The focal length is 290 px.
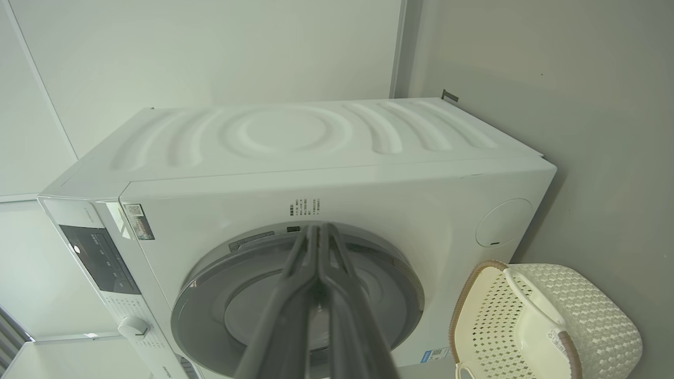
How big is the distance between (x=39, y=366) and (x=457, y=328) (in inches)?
63.85

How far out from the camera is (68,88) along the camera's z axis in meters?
0.813

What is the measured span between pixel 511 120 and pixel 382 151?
31.2cm

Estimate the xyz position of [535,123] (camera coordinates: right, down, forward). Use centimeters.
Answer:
(37.0, -12.2, 55.6)

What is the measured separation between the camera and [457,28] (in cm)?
77.9

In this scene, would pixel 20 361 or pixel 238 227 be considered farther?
pixel 20 361

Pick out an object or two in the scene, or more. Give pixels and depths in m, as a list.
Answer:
- control panel (100, 260): 0.411 m

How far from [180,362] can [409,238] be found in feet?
1.741

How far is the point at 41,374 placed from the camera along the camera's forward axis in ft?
3.413

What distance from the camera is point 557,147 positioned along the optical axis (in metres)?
0.515

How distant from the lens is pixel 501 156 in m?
0.515

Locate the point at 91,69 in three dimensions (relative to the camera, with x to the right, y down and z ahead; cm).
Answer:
(-72.6, -35.7, 80.4)

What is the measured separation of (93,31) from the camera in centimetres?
76.2

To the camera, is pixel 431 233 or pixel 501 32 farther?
pixel 501 32

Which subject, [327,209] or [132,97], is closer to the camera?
[327,209]

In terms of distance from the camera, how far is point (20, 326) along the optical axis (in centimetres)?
111.3

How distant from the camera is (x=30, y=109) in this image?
80.7cm

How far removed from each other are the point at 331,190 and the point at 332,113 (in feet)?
0.964
